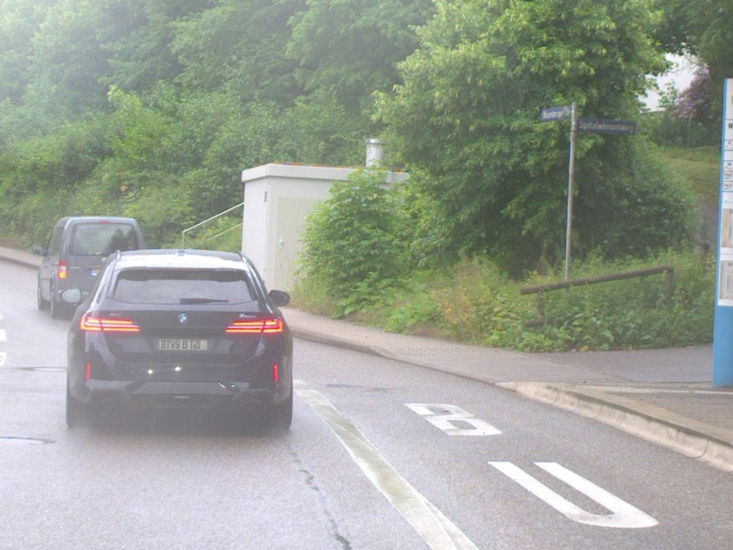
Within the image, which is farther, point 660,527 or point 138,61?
point 138,61

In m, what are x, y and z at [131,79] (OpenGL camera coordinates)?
(-7.63, 6.31, -73.72)

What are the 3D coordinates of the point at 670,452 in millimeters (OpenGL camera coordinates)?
(2420, -1404, -18243)

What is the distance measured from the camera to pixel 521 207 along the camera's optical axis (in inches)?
1478

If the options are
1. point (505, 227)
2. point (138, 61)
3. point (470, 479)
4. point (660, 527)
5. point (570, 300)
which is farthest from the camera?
point (138, 61)

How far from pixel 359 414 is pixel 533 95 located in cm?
1528

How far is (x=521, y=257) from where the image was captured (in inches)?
1531

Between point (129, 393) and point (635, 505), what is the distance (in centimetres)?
493

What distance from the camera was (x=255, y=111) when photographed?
5974 cm

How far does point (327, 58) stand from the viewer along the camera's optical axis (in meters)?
58.4

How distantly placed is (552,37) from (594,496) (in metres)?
22.0

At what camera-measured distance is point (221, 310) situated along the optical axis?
17784mm

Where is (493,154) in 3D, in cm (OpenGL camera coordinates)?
(204, 192, -3668)

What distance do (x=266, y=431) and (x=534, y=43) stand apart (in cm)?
1945

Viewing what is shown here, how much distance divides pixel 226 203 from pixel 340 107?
370 centimetres

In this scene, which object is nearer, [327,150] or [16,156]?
[327,150]

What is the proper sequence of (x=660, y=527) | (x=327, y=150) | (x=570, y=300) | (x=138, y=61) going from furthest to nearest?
(x=138, y=61), (x=327, y=150), (x=570, y=300), (x=660, y=527)

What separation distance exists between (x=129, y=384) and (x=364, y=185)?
3096 cm

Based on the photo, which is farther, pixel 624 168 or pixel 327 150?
pixel 327 150

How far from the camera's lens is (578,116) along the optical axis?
33625 mm

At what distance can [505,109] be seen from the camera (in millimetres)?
36240

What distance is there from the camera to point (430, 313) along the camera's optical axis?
1423 inches

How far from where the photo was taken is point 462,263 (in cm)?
3764
